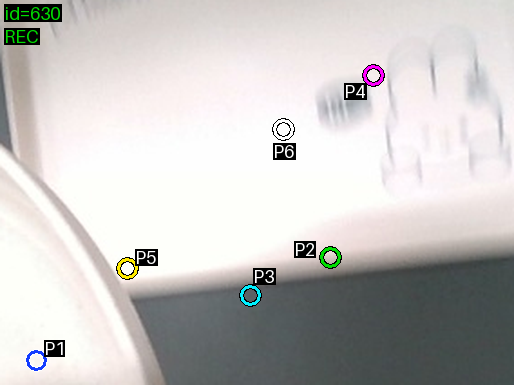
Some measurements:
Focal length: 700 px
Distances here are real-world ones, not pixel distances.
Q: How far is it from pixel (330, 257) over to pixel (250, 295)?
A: ~4.9 cm
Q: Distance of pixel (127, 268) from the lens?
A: ~39.6 cm
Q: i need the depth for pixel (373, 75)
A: ~35.2 cm
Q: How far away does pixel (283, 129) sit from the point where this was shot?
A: ~36.7 cm
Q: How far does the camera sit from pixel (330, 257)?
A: ~35.6 cm
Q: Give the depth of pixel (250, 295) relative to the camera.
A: ~37.4 cm
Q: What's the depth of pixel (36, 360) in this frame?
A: ~17.8 cm
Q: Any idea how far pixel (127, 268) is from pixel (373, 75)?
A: ~17.0 cm
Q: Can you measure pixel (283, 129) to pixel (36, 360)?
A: ~21.6 cm
